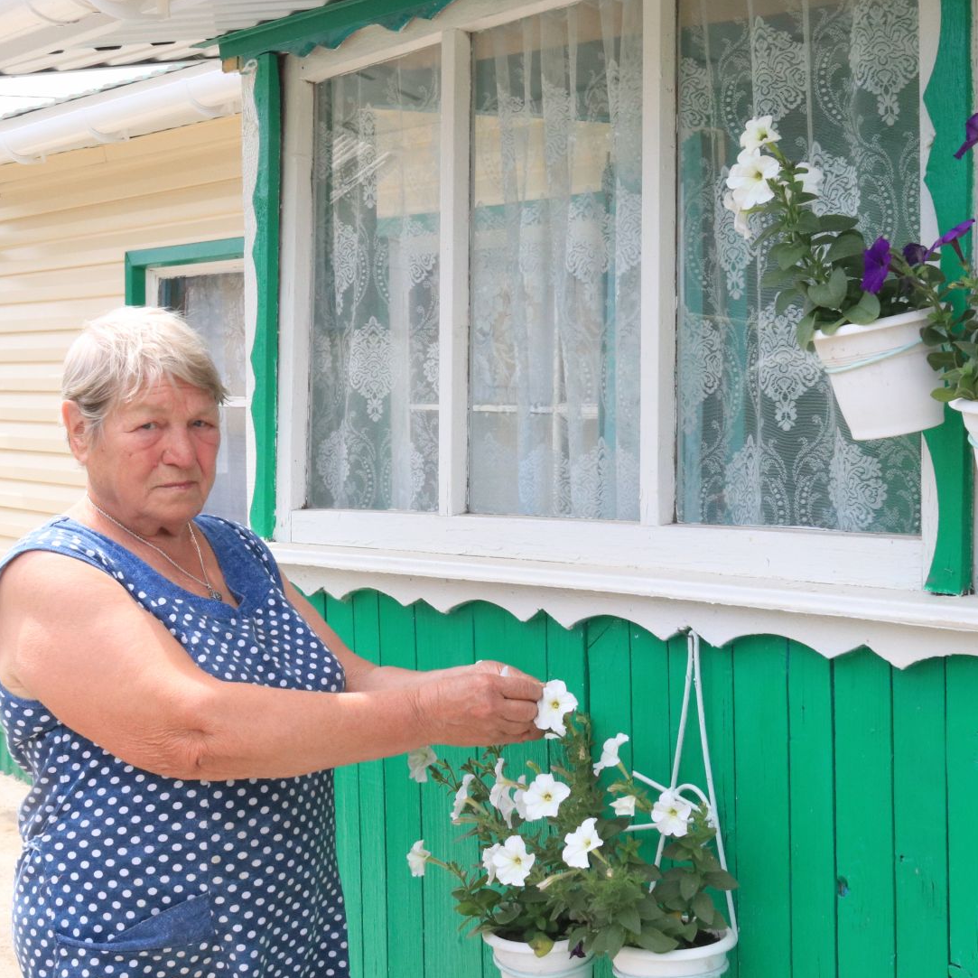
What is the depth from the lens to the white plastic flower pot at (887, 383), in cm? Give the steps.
Edge pixels: (813, 338), (931, 312)
Physical size across the line of sight ~ 17.0 cm
Apparent size = sqrt((931 - 813)**2 + (338 - 312)**2) = 121 px
Focal length ~ 1400 px
Distance = focal length * physical size / apparent size = 1400 * 17.0 / 121 = 196.7 cm
